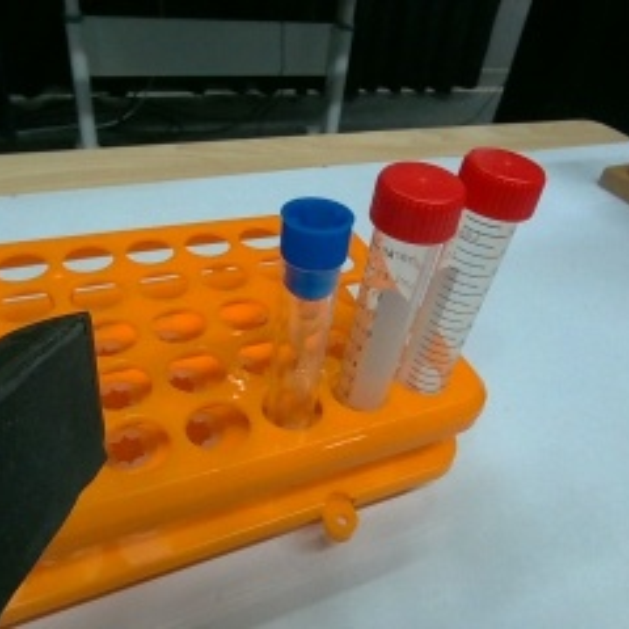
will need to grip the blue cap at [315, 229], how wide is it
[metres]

about 0.015 m

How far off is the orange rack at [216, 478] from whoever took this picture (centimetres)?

about 14.9 cm

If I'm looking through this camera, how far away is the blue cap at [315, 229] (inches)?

about 4.8 in

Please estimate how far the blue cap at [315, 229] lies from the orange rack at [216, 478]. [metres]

about 0.071 m

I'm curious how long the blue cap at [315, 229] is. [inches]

about 0.9 in

